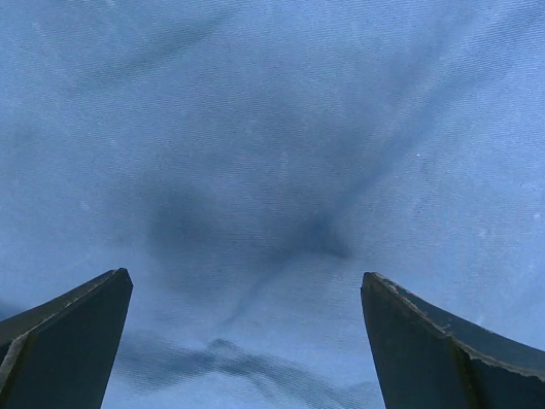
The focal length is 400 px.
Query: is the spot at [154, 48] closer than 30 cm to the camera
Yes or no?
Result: yes
